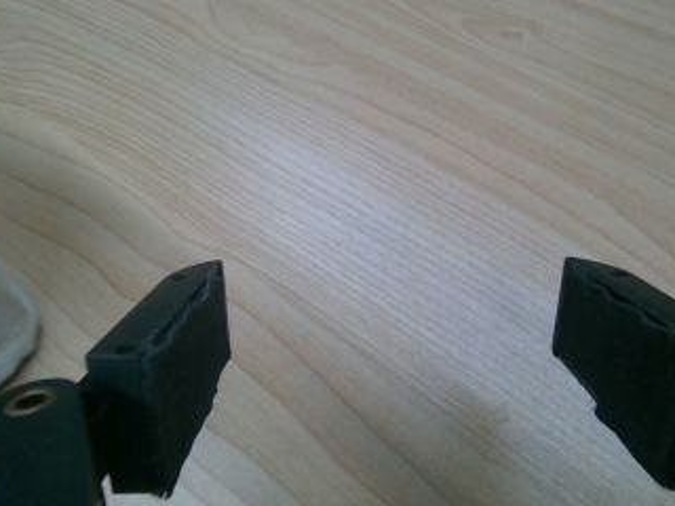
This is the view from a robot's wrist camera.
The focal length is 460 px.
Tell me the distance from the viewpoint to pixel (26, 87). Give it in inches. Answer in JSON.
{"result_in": 8.2}
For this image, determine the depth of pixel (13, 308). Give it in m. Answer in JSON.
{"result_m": 0.143}
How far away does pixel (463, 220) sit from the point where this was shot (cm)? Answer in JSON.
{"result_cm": 16.0}
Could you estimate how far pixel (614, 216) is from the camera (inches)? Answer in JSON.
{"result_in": 6.2}
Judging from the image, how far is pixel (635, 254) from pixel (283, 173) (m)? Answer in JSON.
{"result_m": 0.127}
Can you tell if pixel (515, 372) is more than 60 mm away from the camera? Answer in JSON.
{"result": true}
